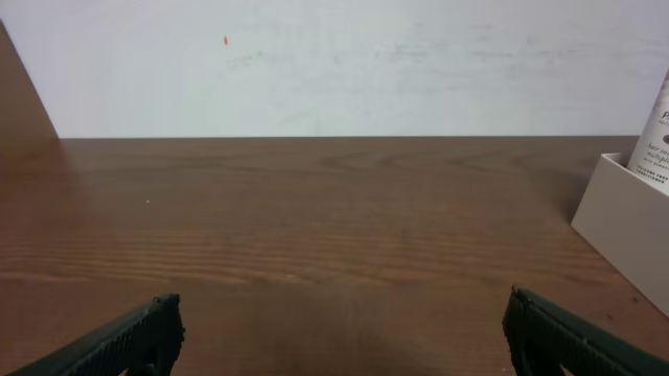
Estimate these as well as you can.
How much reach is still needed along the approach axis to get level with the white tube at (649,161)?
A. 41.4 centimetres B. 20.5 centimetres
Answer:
B. 20.5 centimetres
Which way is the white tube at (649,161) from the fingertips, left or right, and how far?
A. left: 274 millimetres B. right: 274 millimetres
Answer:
B. right: 274 millimetres
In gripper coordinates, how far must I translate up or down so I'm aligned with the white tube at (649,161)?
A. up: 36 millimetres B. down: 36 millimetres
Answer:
B. down: 36 millimetres
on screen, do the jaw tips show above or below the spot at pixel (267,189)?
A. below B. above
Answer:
A. below
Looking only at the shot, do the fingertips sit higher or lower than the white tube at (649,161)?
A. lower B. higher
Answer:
A. lower
